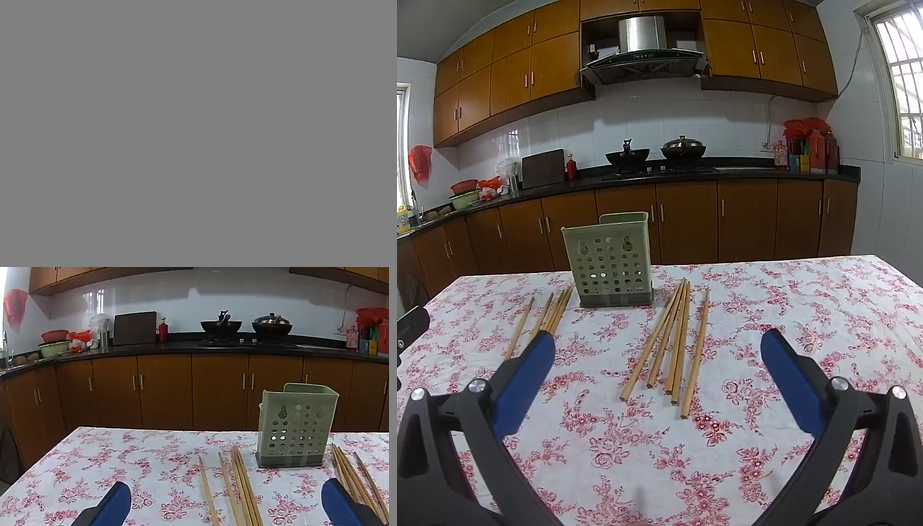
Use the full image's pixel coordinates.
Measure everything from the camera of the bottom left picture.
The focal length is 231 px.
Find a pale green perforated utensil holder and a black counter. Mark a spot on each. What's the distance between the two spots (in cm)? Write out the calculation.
Pale green perforated utensil holder: pixel (296, 426), depth ≈ 37.7 cm
Black counter: pixel (227, 345), depth ≈ 150.1 cm
Difference across the image ≈ 50.8 cm
Depth difference = 150.1 - 37.7 = 112.4 cm
Distance = √(difference across the image² + depth difference²) = √(50.8² + 112.4²) = 123.3 cm
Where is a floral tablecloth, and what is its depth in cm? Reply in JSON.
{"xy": [160, 509], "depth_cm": 29.4}
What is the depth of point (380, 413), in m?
1.618
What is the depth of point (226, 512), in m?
0.298
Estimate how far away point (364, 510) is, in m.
0.078
